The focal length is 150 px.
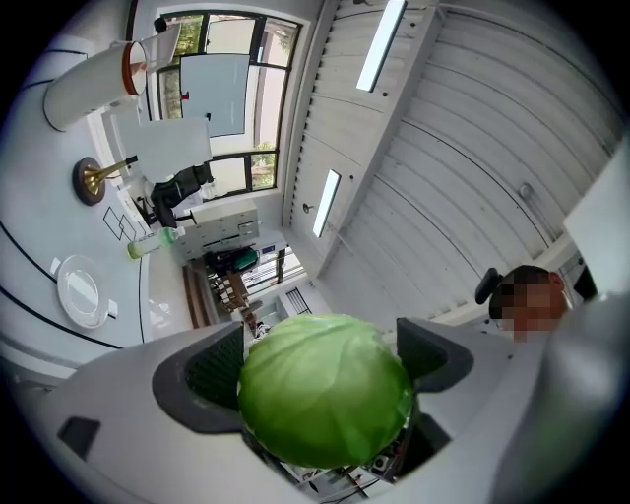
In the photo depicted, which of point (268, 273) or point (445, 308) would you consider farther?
point (268, 273)

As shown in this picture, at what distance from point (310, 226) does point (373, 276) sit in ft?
6.035

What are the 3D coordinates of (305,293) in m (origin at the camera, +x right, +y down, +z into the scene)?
(-0.641, 2.486, 8.587)

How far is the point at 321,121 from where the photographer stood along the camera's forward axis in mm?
1997

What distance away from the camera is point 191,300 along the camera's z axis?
208.8 cm

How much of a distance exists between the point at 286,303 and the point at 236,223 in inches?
253.44

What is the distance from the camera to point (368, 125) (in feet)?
4.716

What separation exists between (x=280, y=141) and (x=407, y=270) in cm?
337.1

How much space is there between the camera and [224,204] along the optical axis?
9.076 feet

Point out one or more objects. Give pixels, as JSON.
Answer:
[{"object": "dish", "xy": [81, 291]}, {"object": "cabbage", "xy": [326, 388]}]

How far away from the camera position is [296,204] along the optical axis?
143.43 inches

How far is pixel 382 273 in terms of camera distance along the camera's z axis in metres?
2.111

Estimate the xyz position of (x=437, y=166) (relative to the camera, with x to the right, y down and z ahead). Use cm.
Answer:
(115.3, -81.4, 106.3)

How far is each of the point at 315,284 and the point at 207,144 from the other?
11.672 ft

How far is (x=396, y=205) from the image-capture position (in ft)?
5.226

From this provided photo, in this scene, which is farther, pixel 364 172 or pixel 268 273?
pixel 268 273

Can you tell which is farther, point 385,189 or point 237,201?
point 237,201

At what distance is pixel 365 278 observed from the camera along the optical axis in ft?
8.069
